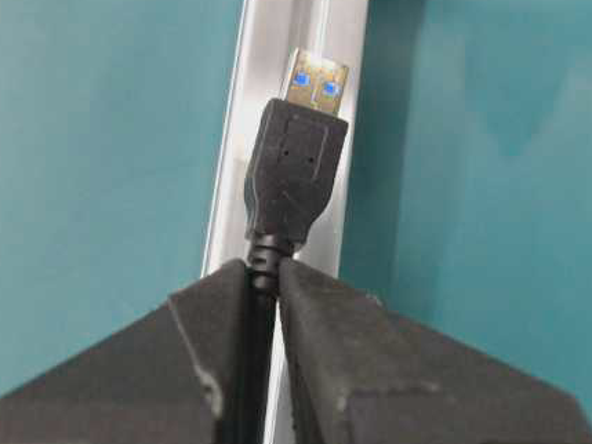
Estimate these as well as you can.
At which pixel can you see a black plug, and how far away, in centimeters?
(x=296, y=167), 16.1 centimetres
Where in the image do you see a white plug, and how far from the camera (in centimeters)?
Not in frame.
Is pixel (x=51, y=162) out past 11 centimetres from the camera? (Y/N)
Y.
